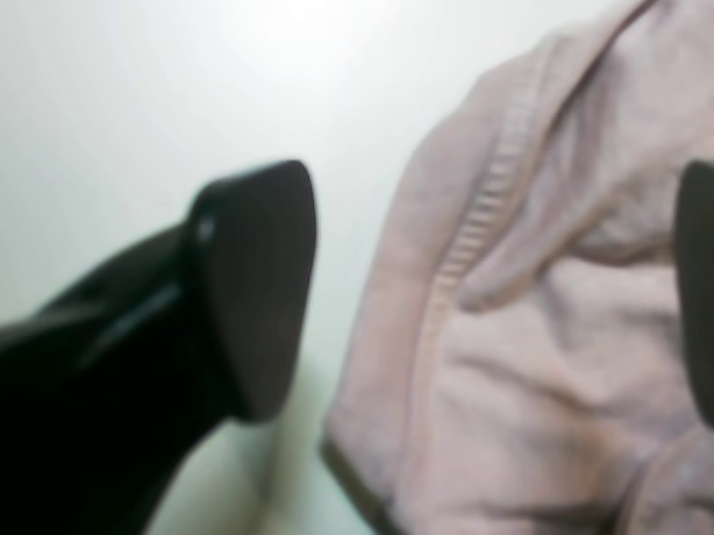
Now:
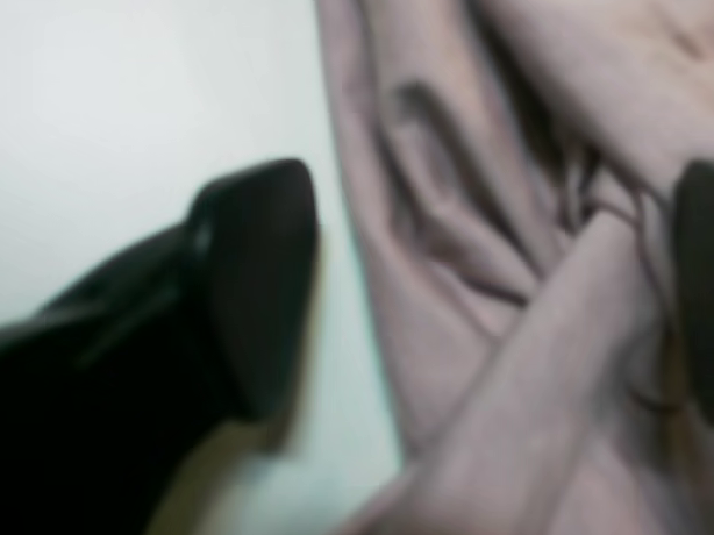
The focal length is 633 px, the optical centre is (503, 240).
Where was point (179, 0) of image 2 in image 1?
out of view
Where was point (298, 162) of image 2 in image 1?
on the gripper
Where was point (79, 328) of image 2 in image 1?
on the gripper
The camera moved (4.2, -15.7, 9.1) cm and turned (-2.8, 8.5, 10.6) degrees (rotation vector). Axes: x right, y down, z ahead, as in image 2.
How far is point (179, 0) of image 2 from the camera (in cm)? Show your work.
Same point in image 1: out of view, so can't triangulate
Depth ≈ 12.3 cm
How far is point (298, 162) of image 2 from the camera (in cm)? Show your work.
Same point in image 1: it moves with the camera, so can't triangulate
Depth ≈ 10.1 cm
